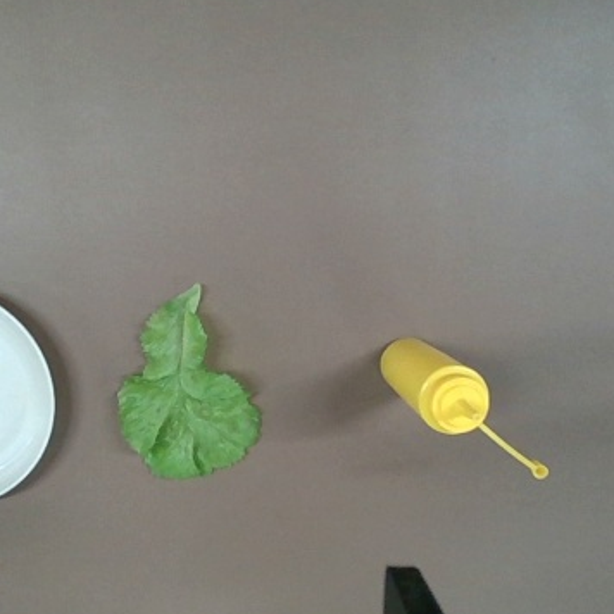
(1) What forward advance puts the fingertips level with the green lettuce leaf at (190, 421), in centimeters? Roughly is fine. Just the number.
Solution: 41
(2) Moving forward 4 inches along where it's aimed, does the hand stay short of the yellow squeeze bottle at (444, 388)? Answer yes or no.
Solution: Yes
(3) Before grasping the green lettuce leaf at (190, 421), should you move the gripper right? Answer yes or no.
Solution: No
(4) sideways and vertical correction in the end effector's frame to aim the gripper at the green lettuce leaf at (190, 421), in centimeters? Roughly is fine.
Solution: left: 3; down: 6
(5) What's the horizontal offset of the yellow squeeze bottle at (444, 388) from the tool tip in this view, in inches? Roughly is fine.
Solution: right: 6
